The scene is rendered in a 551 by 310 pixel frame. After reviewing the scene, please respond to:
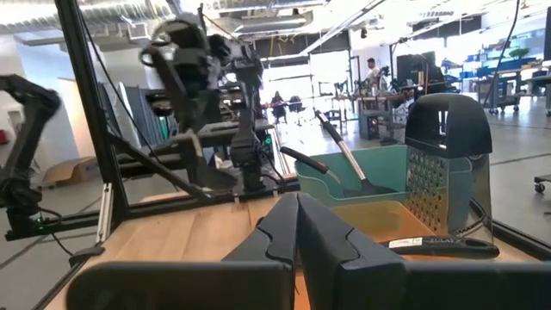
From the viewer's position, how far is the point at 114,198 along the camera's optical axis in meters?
0.710

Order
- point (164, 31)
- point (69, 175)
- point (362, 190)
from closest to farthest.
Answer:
point (164, 31) < point (362, 190) < point (69, 175)

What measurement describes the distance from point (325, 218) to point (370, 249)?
0.063 feet

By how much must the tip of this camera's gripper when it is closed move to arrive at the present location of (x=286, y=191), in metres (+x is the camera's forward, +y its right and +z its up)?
(0.676, 0.026, -0.080)

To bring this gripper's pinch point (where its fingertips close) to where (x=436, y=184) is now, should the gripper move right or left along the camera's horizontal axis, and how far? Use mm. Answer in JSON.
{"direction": "right", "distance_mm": 202}

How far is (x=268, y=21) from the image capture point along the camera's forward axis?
489.6cm

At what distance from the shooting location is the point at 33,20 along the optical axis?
380.2 cm

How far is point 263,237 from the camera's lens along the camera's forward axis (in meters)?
0.068

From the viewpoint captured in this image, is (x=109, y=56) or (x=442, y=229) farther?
(x=109, y=56)

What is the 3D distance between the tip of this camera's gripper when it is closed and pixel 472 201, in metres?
0.340

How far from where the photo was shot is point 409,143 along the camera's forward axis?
416mm

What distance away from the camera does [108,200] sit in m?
0.684

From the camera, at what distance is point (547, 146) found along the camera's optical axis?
3.258 m

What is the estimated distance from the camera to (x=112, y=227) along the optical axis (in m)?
0.685

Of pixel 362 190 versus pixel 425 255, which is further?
pixel 362 190

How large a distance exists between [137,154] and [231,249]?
14.67 inches

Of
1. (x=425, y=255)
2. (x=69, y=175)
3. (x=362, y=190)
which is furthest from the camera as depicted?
(x=69, y=175)

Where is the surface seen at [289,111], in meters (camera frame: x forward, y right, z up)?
(4.956, 0.293, 0.799)

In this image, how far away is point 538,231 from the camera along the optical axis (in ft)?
5.818

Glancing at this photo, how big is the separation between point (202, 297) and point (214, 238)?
0.568 m

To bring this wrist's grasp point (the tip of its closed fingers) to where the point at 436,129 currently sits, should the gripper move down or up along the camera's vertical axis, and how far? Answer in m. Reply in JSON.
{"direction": "up", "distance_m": 0.054}

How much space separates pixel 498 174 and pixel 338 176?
2.921 metres

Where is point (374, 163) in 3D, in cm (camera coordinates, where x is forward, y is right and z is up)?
(62.9, 23.0, -1.5)

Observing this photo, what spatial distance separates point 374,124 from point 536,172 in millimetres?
2335

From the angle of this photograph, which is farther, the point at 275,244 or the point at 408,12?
the point at 408,12

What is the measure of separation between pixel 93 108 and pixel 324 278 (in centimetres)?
76.1

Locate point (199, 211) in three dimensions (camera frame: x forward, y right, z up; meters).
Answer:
(0.732, -0.194, -0.144)
